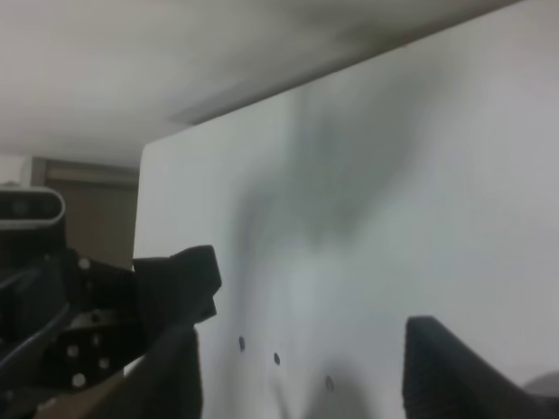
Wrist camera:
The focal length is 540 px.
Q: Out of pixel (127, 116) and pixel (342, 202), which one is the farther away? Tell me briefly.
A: Between pixel (127, 116) and pixel (342, 202), the one lying at greater depth is pixel (127, 116).
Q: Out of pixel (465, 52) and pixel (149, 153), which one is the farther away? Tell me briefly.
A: Between pixel (465, 52) and pixel (149, 153), the one lying at greater depth is pixel (149, 153).
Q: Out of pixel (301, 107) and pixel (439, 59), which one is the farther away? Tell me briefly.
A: Between pixel (301, 107) and pixel (439, 59), the one lying at greater depth is pixel (301, 107).
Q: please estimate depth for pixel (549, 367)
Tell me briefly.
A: Looking through the camera, pixel (549, 367) is about 0.224 m away.
